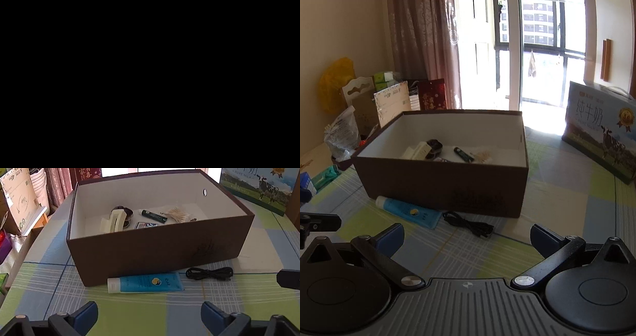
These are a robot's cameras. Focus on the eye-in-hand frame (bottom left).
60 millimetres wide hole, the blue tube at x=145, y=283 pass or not yes
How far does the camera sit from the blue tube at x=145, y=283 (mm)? around 346 millimetres
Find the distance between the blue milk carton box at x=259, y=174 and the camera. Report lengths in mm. around 521 millimetres
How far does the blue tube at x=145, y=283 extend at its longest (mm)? around 142 millimetres
